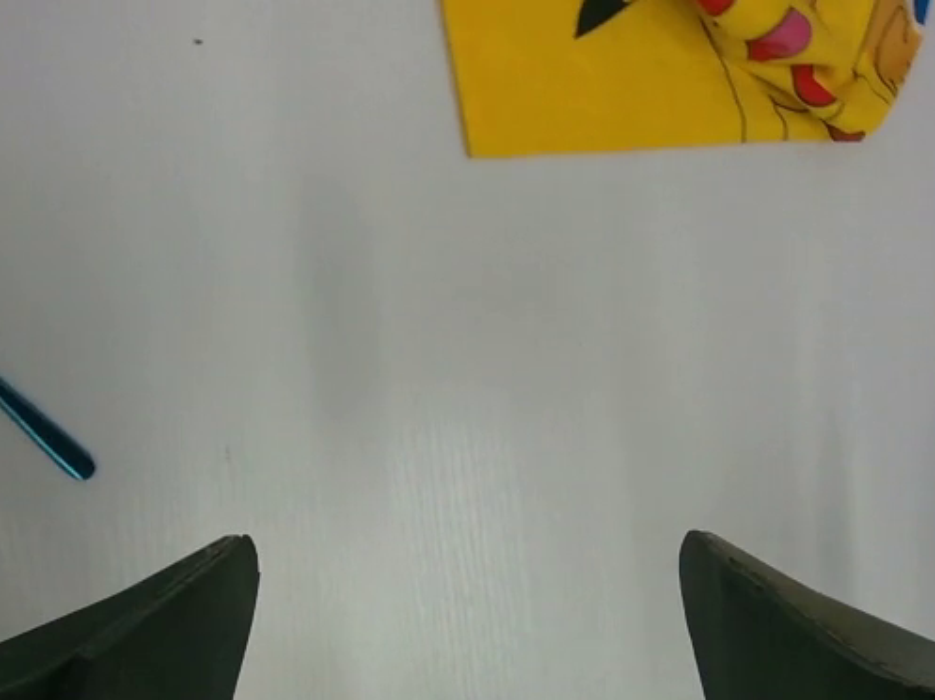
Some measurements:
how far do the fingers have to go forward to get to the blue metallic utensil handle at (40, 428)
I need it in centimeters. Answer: Approx. 11.4 cm.
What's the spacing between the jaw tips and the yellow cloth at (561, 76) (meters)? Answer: That's about 0.318 m.
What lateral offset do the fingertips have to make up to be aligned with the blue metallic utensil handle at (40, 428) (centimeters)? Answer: It's 17.2 cm to the left.
